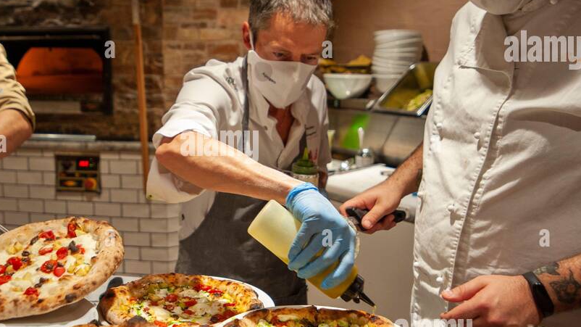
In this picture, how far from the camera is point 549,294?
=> 1.335 m
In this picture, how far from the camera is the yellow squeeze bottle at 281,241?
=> 1.300 m
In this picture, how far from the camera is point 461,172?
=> 1.613 m
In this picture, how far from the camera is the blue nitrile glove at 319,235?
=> 1.267 m
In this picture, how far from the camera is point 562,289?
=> 1.341 m
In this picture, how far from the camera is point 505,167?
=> 1.523 m
